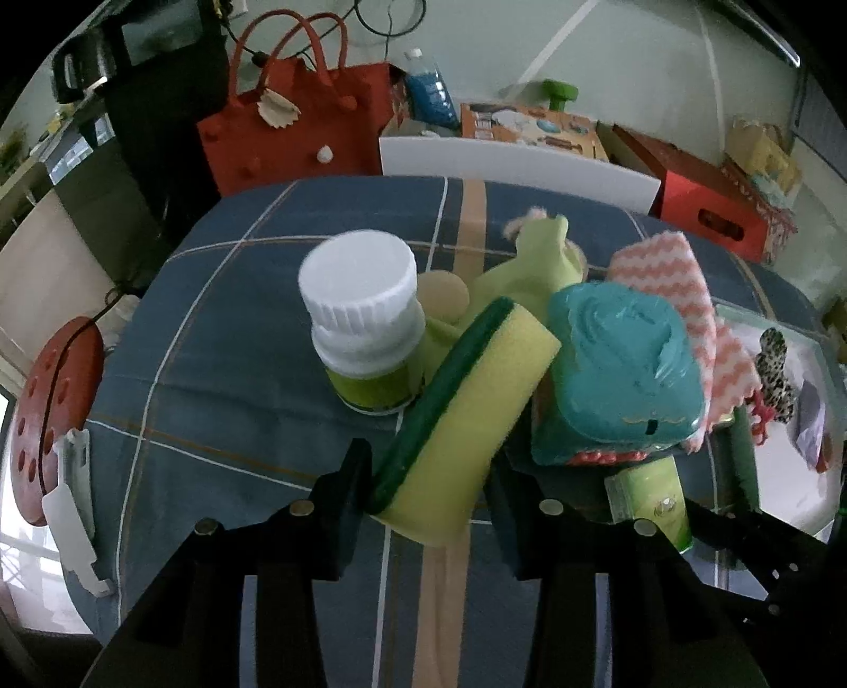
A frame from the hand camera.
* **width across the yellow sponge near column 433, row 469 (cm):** 3.2
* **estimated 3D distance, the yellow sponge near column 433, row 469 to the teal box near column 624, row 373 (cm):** 8.8
